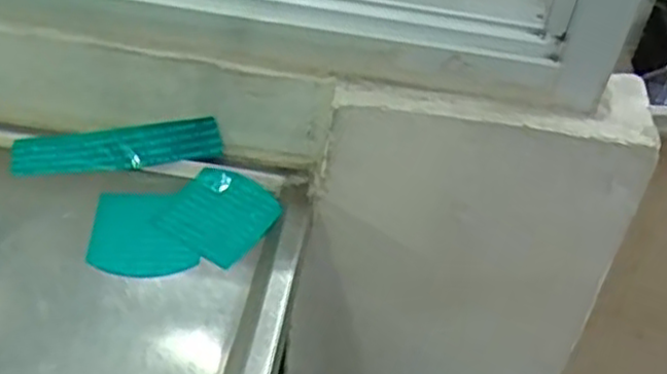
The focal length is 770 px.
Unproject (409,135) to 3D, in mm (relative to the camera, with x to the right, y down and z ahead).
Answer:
(68, -47, 684)

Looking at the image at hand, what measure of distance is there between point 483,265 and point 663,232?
396mm

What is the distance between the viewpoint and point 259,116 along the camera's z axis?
727mm

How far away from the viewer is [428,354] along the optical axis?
0.890 meters

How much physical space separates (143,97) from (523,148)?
0.358m

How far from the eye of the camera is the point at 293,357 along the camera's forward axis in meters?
0.943

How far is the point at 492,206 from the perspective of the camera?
73.5 centimetres

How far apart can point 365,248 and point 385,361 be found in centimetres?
20.0

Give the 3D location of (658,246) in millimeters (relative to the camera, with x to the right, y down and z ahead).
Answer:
(450, 82, 1059)

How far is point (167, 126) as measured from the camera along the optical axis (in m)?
0.752

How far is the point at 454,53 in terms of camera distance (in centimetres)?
67.7

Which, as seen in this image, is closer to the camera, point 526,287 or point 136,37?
point 136,37

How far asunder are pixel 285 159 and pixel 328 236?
0.089 m

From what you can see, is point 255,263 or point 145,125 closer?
point 255,263

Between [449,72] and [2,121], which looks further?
[2,121]

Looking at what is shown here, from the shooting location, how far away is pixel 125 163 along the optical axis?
2.454 ft

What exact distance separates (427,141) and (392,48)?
0.291ft

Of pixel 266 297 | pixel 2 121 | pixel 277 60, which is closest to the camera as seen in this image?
pixel 266 297

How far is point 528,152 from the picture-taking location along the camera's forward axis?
68.2 centimetres

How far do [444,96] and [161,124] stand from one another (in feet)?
0.911

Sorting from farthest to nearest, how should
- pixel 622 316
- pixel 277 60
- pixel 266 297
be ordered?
pixel 622 316
pixel 277 60
pixel 266 297

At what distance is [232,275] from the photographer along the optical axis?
0.670m

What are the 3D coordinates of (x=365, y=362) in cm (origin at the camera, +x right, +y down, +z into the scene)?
(3.9, 20.9, 91.8)
